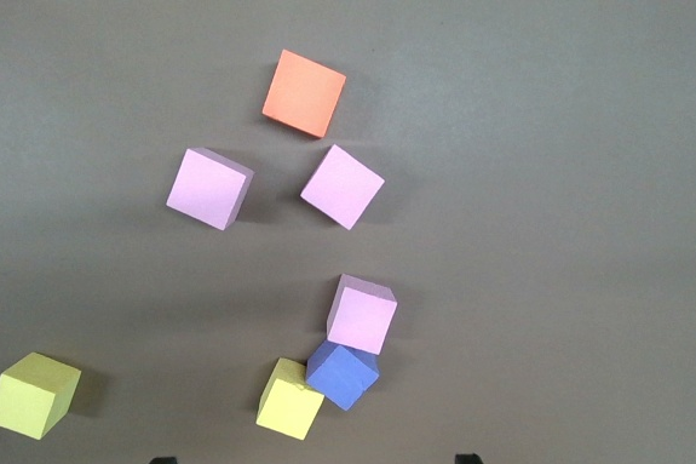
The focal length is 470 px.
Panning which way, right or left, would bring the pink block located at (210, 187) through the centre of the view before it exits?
left
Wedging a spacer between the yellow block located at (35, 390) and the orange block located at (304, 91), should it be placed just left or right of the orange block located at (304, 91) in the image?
left
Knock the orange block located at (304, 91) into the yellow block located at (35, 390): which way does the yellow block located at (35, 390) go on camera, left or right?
left
